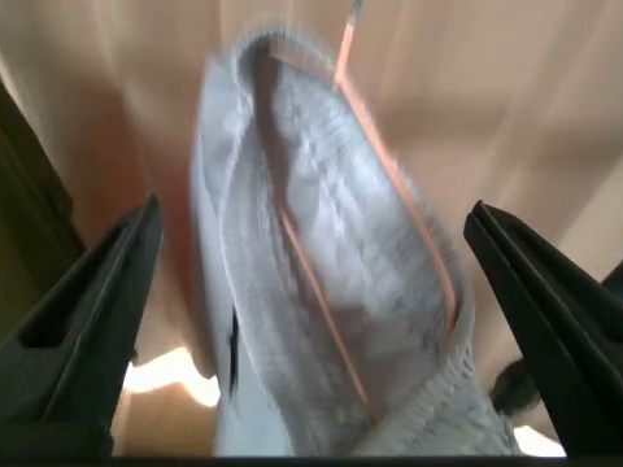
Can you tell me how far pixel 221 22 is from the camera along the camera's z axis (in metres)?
0.464

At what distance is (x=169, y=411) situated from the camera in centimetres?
99.1

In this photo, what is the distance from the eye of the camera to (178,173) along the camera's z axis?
24.57 inches

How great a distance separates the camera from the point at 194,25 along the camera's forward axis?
466 millimetres

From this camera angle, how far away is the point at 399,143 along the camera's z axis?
1.946ft

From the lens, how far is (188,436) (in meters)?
0.970
